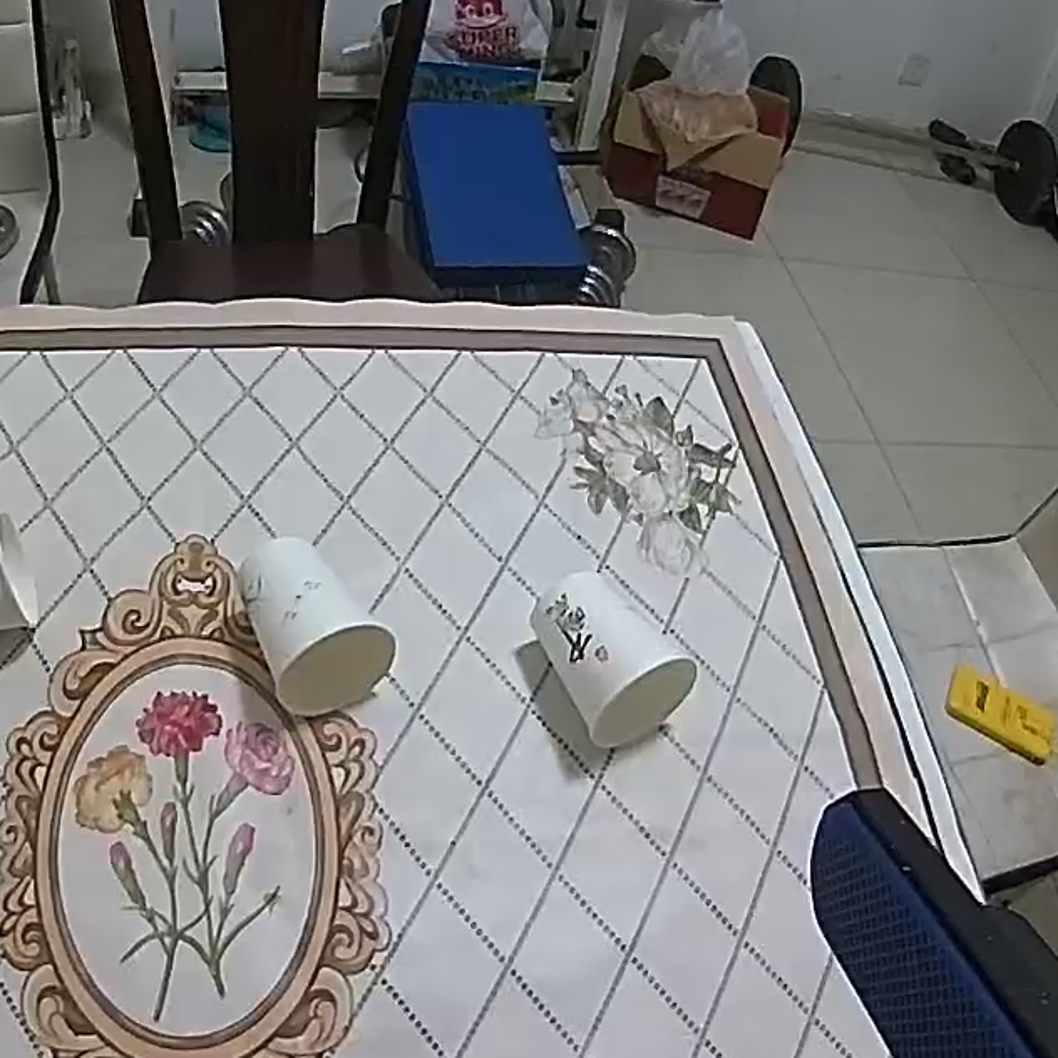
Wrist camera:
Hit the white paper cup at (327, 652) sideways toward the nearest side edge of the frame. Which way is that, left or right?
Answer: left
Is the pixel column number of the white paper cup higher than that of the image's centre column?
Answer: no
